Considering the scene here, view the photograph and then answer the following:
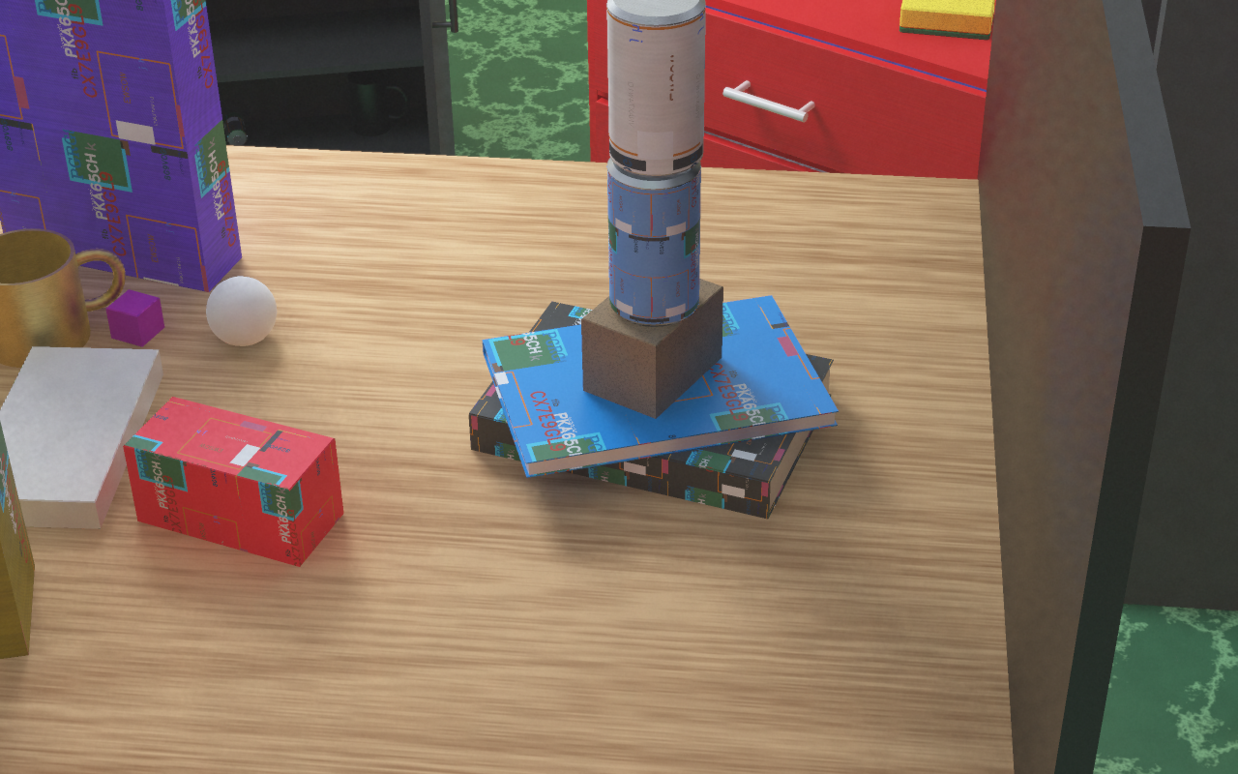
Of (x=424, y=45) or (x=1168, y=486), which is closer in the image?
(x=1168, y=486)

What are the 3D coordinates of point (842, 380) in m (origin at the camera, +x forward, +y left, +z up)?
(1.617, -0.178, 0.005)

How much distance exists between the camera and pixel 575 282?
1737 millimetres

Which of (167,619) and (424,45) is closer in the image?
(167,619)

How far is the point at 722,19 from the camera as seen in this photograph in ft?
7.56

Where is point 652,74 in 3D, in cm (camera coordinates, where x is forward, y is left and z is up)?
(135.9, -2.2, 20.8)

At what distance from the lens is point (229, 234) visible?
5.722 ft

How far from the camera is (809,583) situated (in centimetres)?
142.2

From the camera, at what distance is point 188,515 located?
145.8 cm

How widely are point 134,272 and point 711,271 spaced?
1.622 ft

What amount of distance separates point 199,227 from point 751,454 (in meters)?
0.52

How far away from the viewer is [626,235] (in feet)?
4.71

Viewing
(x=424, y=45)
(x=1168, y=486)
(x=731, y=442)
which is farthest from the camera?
(x=424, y=45)

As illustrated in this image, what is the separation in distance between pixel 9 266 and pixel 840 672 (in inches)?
30.76

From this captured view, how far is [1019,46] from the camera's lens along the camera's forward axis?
1.52 m

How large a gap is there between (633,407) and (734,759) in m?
0.32

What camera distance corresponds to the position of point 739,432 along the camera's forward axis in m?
1.49
